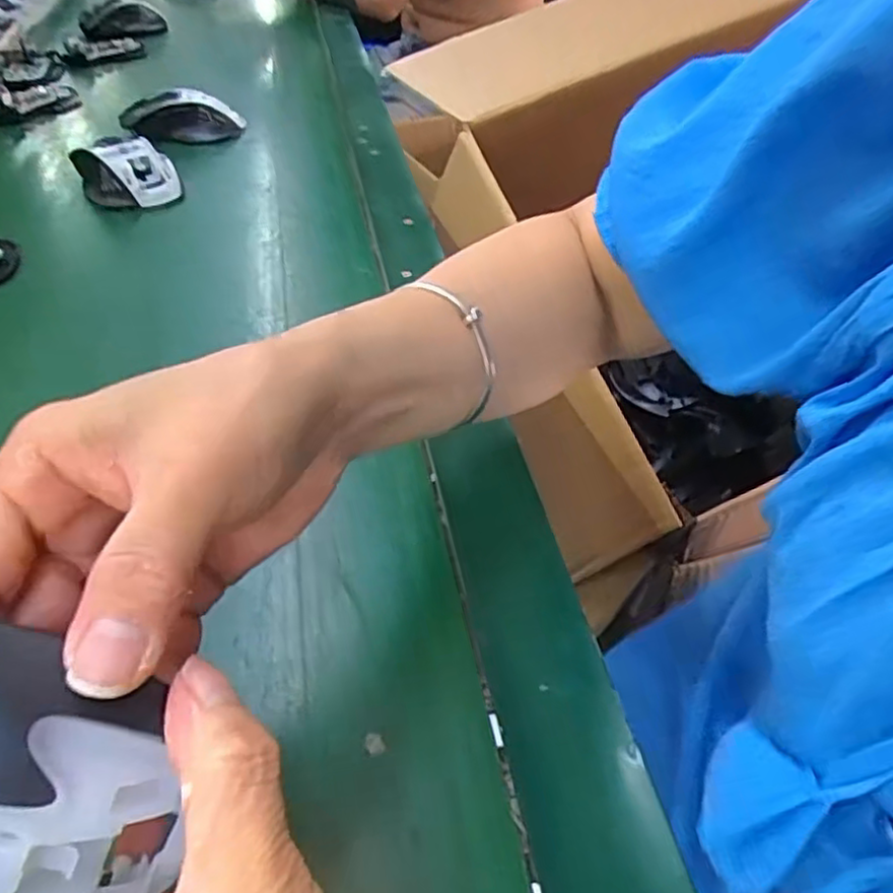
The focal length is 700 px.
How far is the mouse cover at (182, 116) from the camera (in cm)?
71.5
